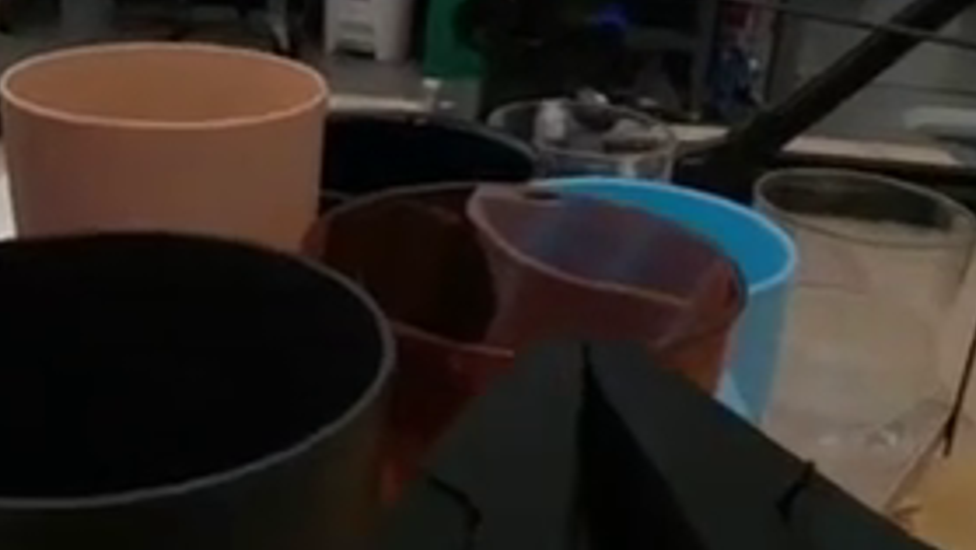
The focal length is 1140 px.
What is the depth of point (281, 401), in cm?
18.3
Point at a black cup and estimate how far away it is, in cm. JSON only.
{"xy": [78, 415], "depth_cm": 18.5}
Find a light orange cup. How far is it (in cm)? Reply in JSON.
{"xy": [162, 134], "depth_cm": 24.4}
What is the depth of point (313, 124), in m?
0.268
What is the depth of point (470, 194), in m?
0.280
